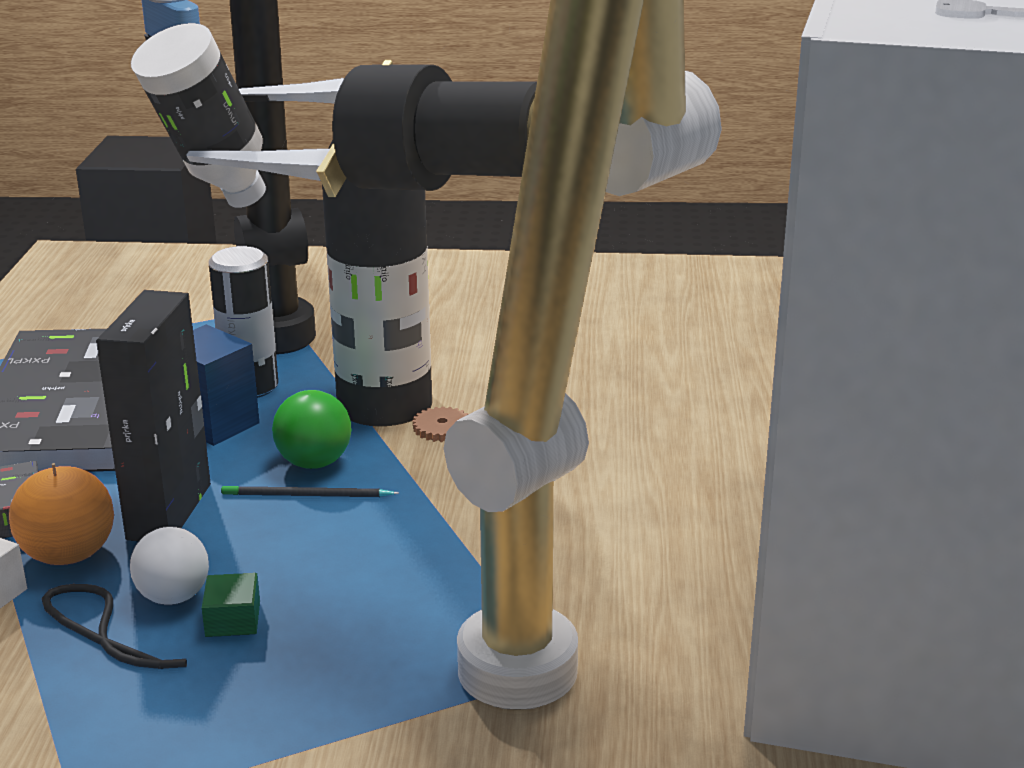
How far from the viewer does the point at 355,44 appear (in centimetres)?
368.4

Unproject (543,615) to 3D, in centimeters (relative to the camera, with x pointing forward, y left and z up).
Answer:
(101.4, -2.1, -15.4)

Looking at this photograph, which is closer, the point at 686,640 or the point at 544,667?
the point at 544,667

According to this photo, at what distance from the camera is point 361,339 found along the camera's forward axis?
1.33 metres

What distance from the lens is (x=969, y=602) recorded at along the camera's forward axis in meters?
0.91

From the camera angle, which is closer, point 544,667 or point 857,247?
point 857,247

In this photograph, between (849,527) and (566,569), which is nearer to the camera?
(849,527)

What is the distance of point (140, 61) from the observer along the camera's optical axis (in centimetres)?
103.3

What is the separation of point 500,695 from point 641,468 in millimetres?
338

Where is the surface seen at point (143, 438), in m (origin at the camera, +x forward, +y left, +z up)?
(1.159, 0.280, -0.041)

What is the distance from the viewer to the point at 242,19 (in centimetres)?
134.5

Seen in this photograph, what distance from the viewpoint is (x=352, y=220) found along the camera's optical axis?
1280mm

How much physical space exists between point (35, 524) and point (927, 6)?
726 millimetres

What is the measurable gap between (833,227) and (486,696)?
15.84 inches

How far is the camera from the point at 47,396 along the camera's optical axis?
4.509 ft

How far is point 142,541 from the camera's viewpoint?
1115mm

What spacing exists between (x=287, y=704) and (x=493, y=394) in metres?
0.27
